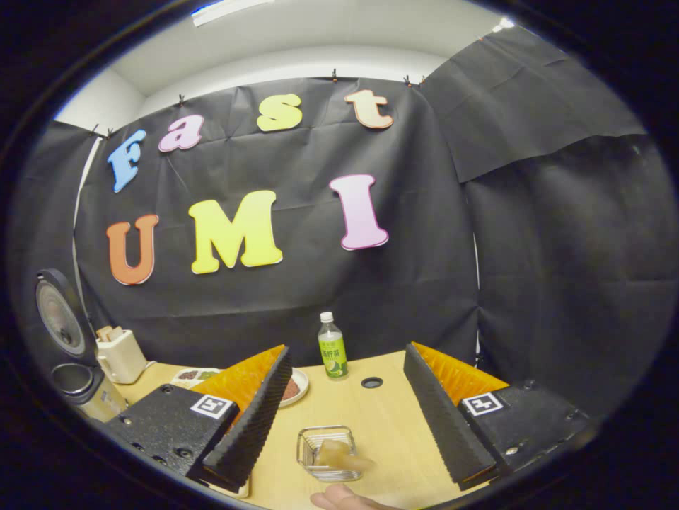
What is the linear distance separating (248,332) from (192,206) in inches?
22.70

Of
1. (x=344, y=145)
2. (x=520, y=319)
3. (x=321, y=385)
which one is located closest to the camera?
(x=321, y=385)

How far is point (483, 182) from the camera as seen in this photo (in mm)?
700

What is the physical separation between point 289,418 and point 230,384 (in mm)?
423

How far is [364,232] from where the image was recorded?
2.563 ft

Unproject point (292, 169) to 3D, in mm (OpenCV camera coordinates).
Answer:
(-181, -372, 807)

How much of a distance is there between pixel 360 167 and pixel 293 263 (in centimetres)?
47.2

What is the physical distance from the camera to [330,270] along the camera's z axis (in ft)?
2.50

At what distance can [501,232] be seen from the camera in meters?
0.67

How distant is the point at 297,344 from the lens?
74.8 cm

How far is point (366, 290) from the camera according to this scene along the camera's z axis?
0.77m

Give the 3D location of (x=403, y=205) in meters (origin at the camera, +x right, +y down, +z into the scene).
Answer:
(0.237, -0.211, 0.804)

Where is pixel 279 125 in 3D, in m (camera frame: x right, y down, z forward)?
(-0.258, -0.628, 0.802)

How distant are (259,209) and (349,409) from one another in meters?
0.75

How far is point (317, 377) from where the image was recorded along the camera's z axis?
1.773 ft

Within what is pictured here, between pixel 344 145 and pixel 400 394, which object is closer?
pixel 400 394

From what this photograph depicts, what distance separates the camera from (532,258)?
54.3cm

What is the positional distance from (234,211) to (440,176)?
81.6 cm

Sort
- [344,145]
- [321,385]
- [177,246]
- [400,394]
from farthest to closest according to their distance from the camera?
[344,145], [177,246], [321,385], [400,394]

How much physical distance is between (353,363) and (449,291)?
0.47m

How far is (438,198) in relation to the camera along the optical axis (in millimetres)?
802

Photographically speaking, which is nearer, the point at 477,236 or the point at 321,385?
the point at 321,385
